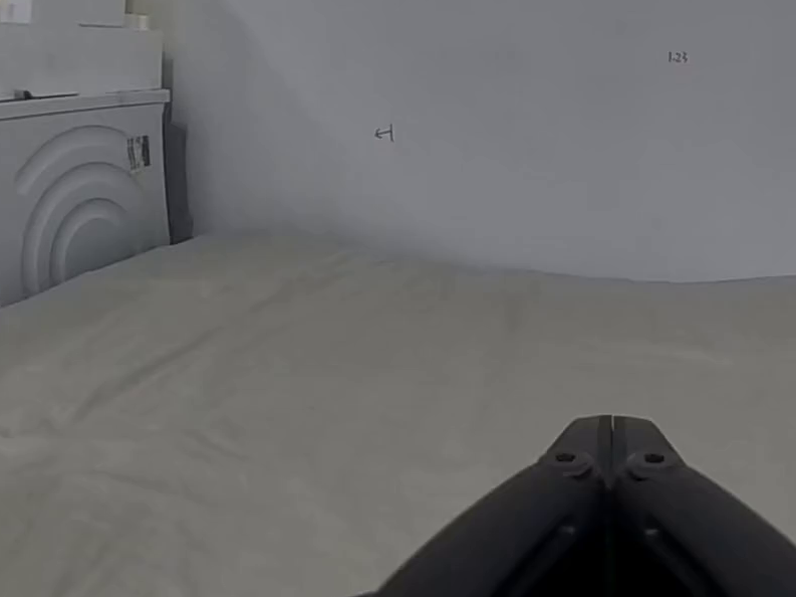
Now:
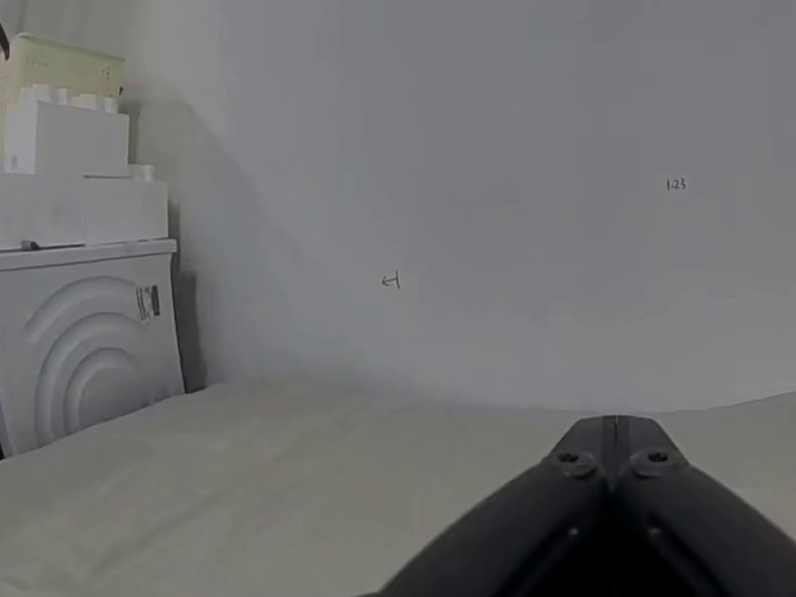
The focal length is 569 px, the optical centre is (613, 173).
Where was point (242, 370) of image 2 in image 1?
[229, 219]
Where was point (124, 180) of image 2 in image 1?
[120, 29]
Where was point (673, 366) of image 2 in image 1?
[657, 237]
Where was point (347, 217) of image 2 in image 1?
[345, 68]
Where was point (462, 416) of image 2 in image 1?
[447, 269]
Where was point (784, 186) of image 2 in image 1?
[784, 72]
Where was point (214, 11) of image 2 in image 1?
out of view
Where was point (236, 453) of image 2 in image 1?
[222, 298]
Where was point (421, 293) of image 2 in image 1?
[414, 147]
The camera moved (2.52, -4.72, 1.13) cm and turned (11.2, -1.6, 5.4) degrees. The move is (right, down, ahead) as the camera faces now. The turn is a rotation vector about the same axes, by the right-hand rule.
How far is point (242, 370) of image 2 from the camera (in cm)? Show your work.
Same point in image 1: (229, 219)
Lens distortion: too large to triangulate
Estimated depth: about 122.0 cm
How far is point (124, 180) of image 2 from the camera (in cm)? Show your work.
Same point in image 1: (120, 29)
Lens distortion: too large to triangulate
Estimated depth: about 103.5 cm
